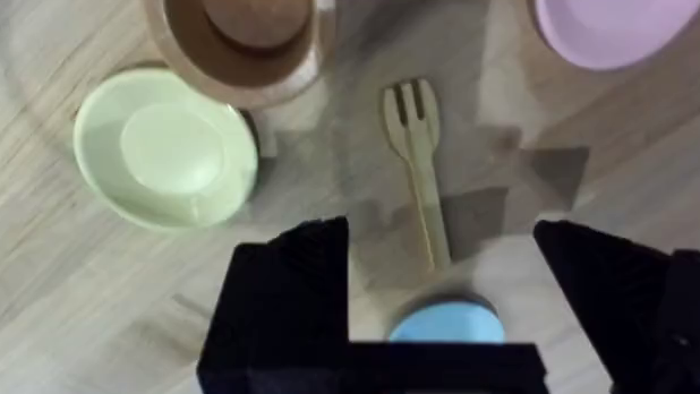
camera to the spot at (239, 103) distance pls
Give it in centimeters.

It's about 13.6 cm away.

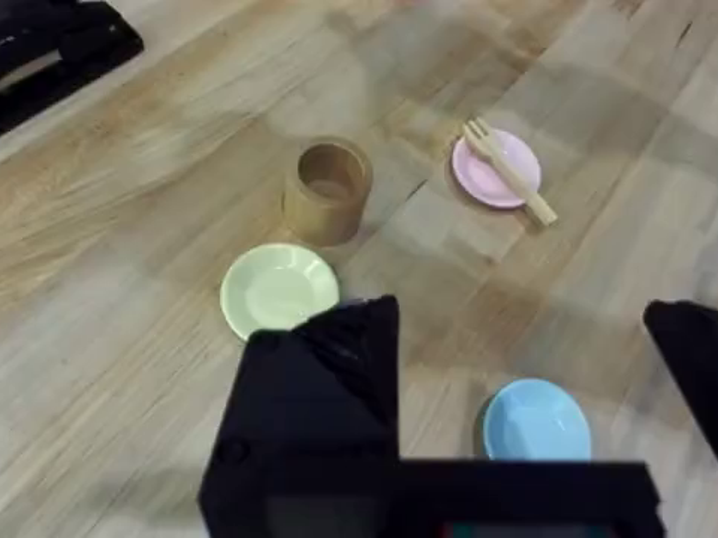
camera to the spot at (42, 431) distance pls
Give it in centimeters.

It's about 33.4 cm away.

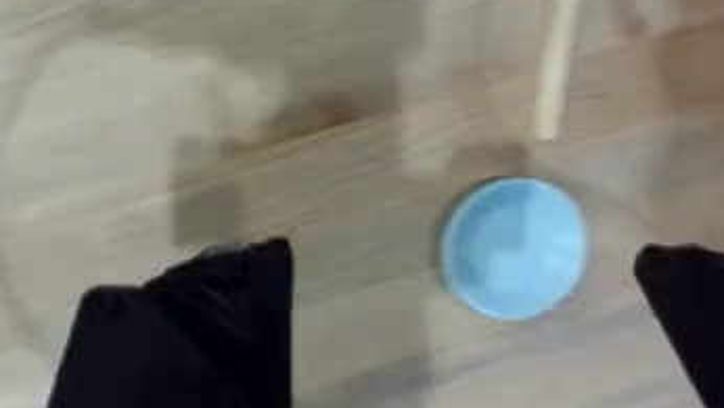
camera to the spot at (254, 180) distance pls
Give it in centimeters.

It's about 41.0 cm away.

